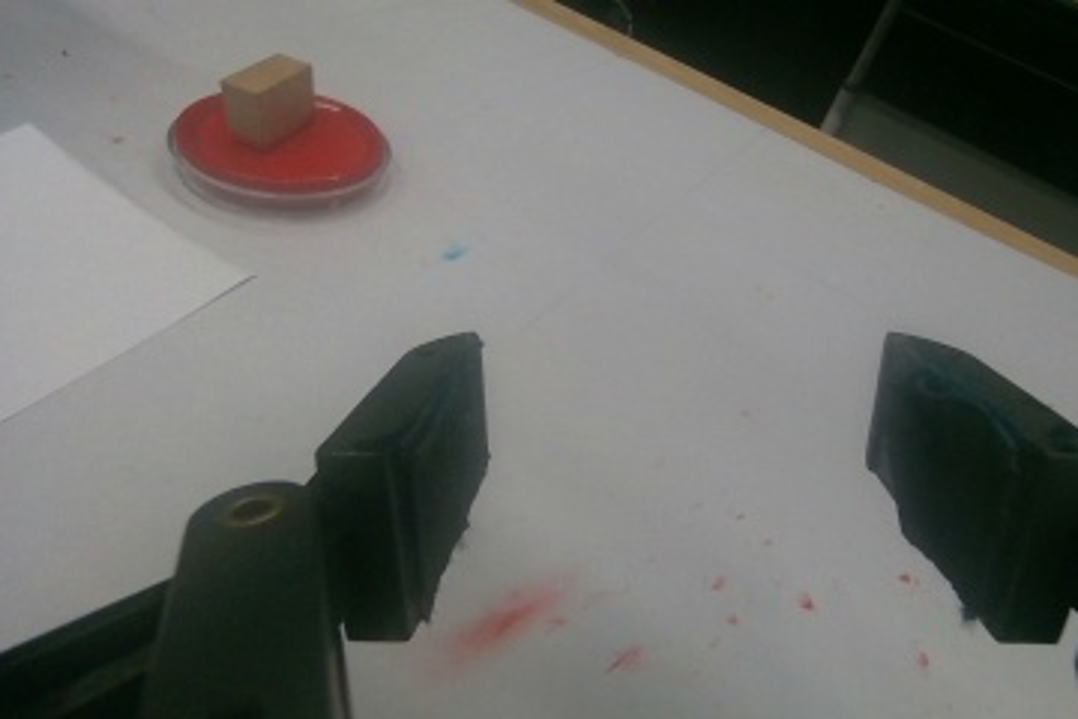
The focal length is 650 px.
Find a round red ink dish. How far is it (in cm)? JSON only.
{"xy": [321, 169], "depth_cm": 25.3}
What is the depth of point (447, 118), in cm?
33.5
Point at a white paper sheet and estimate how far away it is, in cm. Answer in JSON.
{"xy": [103, 277], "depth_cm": 20.5}
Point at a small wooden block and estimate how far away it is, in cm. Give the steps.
Position in the image: (270, 97)
Edges: (229, 120), (313, 82)
Size in the image = sqrt((313 - 229)^2 + (120 - 82)^2) = 92 px
Physical size: about 3.6 cm
Depth = focal length * physical size / size in the image = 650 * 3.6 / 92 = 25.4 cm
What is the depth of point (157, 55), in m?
0.305
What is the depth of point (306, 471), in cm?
17.8
